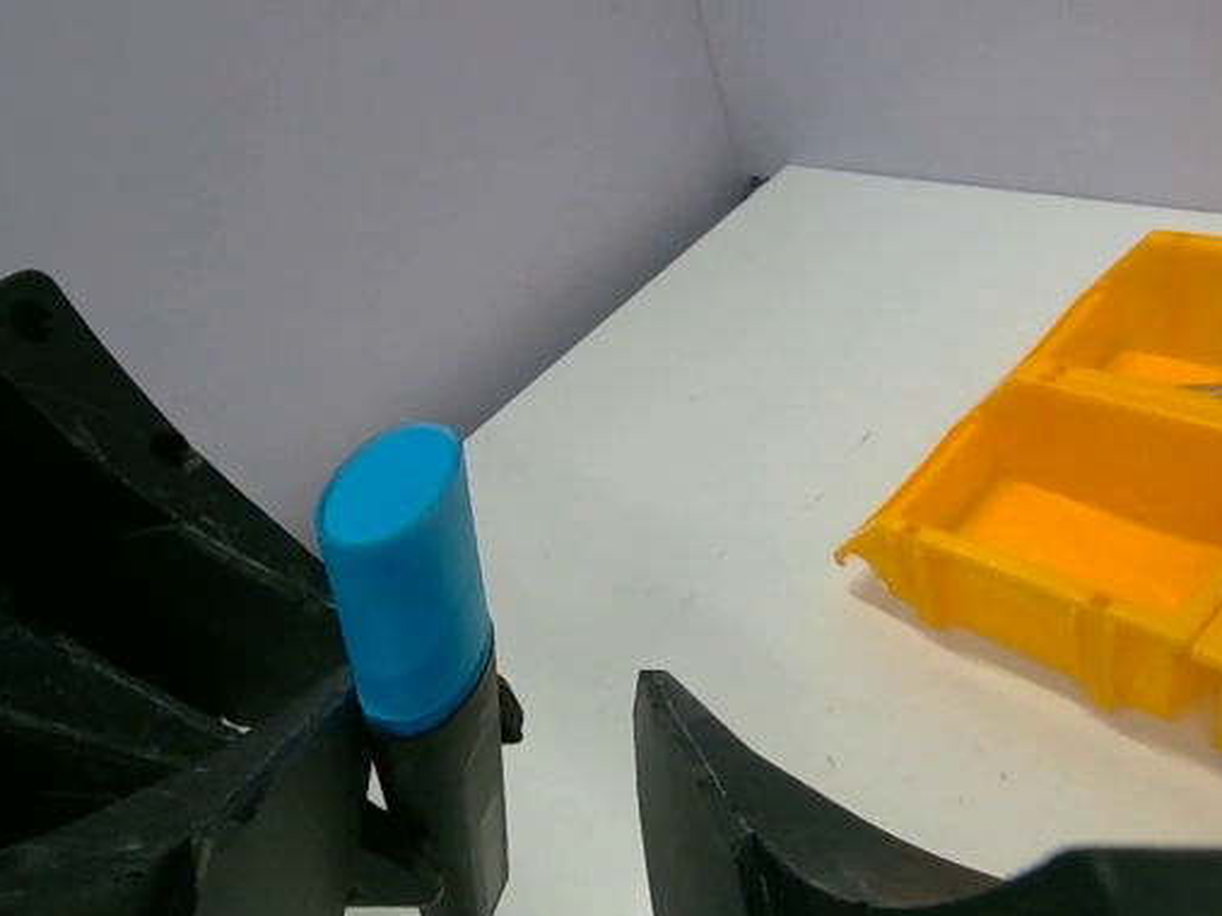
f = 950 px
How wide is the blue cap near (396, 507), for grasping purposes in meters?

About 0.019 metres.

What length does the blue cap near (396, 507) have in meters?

About 0.041 metres.

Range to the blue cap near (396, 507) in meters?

About 0.111 metres.

